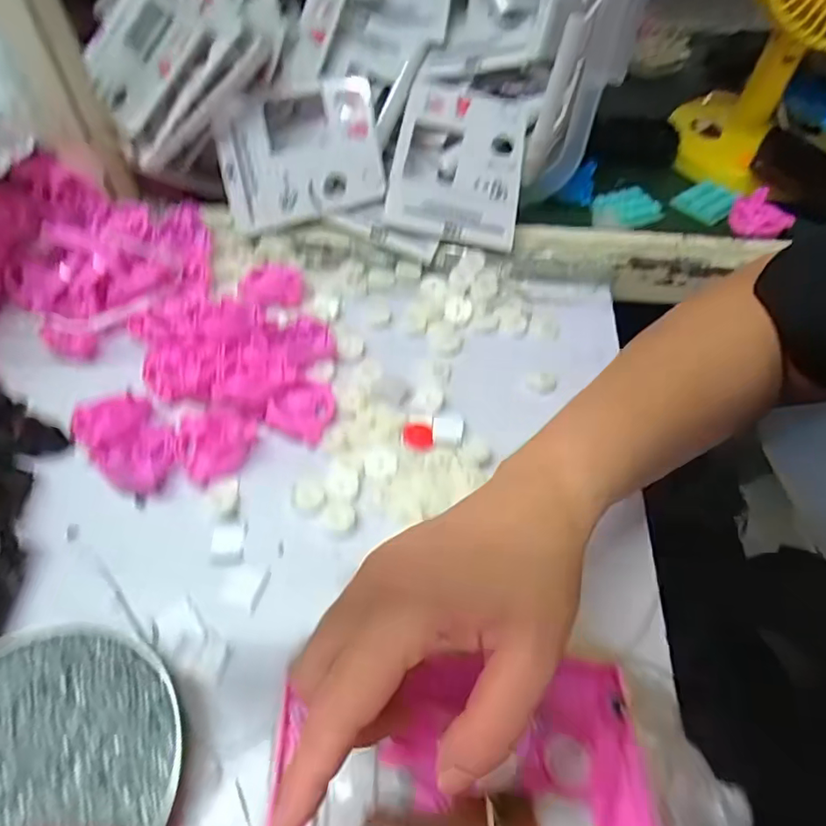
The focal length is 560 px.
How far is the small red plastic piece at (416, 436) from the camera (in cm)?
40.0
